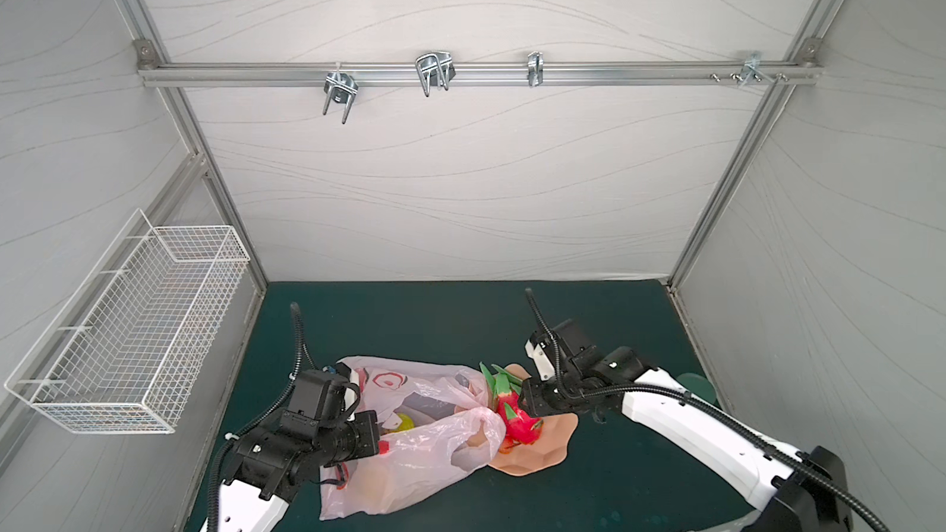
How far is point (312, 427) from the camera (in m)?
0.534
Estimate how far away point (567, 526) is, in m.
0.823
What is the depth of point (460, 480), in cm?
76.2
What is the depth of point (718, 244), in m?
1.118
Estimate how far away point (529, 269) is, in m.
1.255
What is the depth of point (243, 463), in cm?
47.6
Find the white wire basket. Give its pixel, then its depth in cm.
(155, 305), 75.9 cm
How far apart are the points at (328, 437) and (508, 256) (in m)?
0.799
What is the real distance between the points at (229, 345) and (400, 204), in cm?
58.1
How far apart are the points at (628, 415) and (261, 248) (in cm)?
103.5
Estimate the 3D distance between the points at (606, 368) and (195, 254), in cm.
75.6
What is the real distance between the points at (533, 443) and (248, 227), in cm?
88.6
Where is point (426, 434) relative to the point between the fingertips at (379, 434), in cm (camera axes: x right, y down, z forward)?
8.3, -0.9, -2.9
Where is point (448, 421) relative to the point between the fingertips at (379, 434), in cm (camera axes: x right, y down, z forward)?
11.8, -2.9, -2.8
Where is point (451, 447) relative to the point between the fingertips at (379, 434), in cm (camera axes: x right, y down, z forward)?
12.4, 1.0, -4.1
